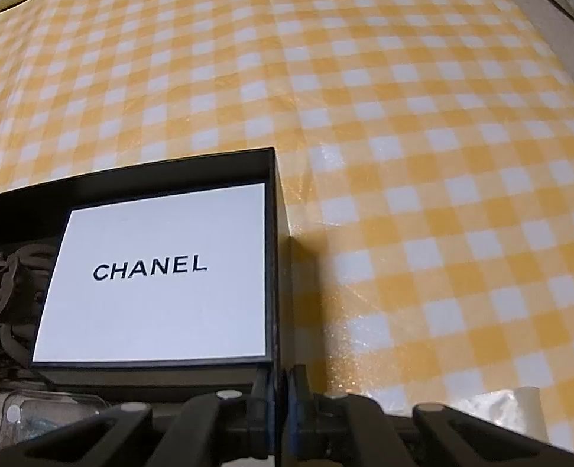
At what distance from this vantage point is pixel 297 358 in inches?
8.07

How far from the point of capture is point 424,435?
0.077 m

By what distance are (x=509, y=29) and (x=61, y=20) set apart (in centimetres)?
47.9

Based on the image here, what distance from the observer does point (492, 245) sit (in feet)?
0.750

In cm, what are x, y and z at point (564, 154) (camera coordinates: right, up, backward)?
(19.1, 5.8, -25.7)

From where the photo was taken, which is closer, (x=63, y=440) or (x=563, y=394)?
(x=63, y=440)

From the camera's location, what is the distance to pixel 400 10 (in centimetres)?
36.5

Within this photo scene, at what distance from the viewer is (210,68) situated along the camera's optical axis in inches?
13.42

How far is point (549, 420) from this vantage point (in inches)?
6.65

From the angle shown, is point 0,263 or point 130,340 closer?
point 130,340

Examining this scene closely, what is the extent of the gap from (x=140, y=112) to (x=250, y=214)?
0.183 meters

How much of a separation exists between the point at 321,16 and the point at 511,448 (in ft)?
1.250

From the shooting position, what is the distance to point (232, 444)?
0.085m

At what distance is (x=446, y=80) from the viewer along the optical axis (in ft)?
1.011

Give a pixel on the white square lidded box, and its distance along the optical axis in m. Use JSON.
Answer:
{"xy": [157, 276], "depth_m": 0.184}

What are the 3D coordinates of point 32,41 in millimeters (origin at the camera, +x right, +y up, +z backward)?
(-283, 221, -401)

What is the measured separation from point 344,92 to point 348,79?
1.6 centimetres

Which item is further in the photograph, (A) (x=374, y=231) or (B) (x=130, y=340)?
(A) (x=374, y=231)

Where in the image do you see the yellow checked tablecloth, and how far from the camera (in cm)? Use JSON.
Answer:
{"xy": [393, 93], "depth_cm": 30.3}
